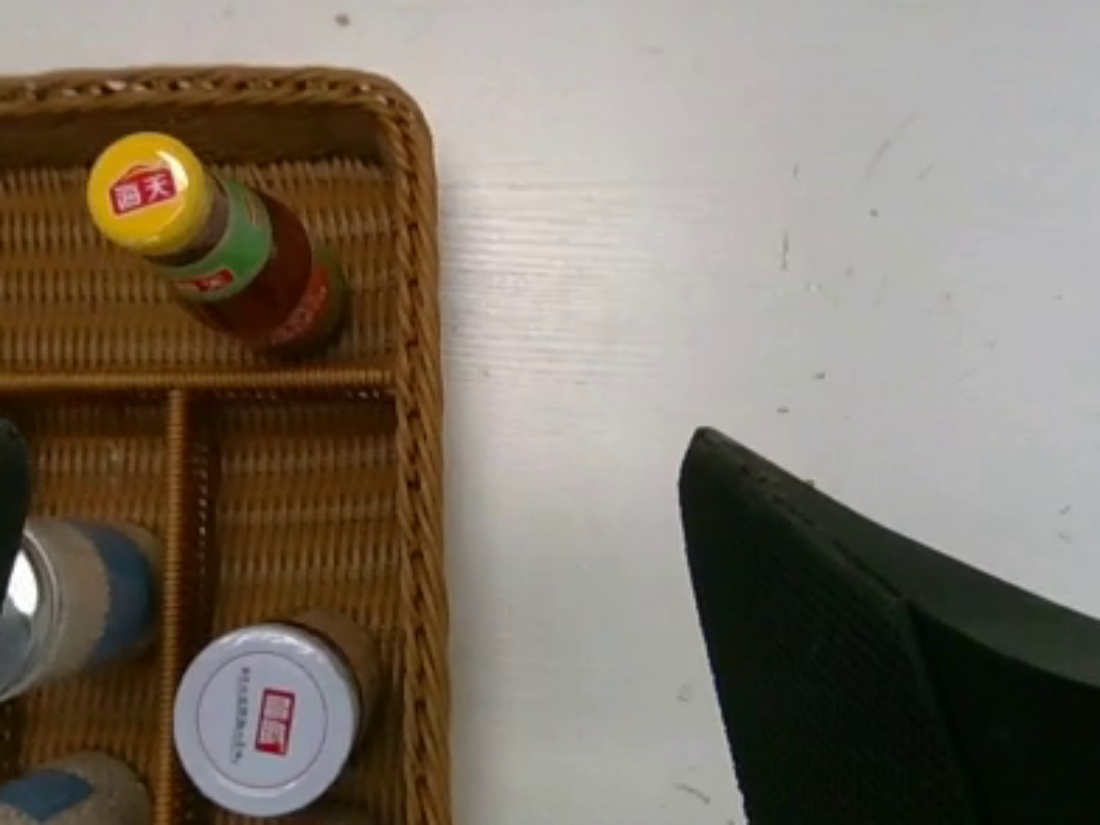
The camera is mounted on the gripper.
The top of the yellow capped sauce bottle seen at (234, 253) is 20cm above the work surface.
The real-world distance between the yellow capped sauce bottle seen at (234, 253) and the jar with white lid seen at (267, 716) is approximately 15cm.
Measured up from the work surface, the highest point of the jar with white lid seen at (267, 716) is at 10cm.
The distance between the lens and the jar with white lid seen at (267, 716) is 37cm.
